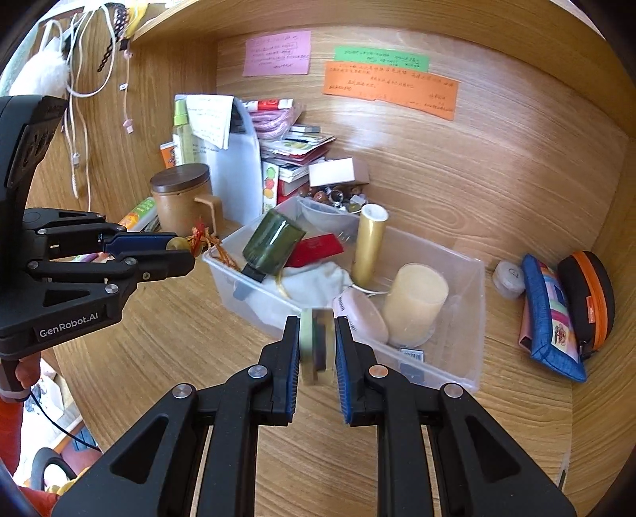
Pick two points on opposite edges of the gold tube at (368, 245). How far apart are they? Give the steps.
True size ≈ 2.6 cm
Edge pixels: (356, 242), (380, 248)
Size in pixels = √((380 - 356)² + (248 - 242)²) = 25 px
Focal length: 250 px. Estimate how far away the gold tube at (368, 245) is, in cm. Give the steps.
Depth = focal length · true size / size in pixels = 250 · 2.6 / 25 = 26.0 cm
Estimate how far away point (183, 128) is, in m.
0.316
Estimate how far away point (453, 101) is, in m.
0.249
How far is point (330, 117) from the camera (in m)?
0.358
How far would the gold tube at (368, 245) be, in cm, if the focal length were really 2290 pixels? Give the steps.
Depth = focal length · true size / size in pixels = 2290 · 2.6 / 25 = 238.2 cm
